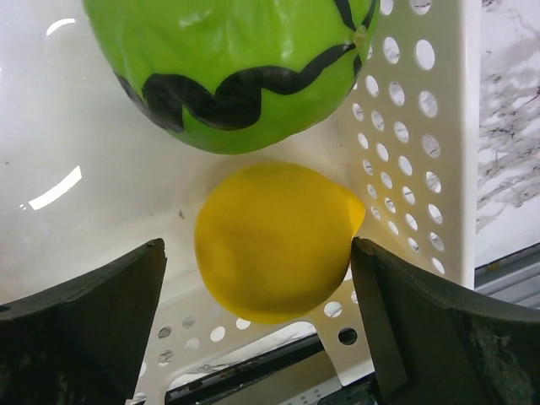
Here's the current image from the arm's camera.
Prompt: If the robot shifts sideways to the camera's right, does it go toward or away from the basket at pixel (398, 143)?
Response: toward

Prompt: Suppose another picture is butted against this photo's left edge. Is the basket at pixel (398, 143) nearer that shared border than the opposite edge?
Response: no

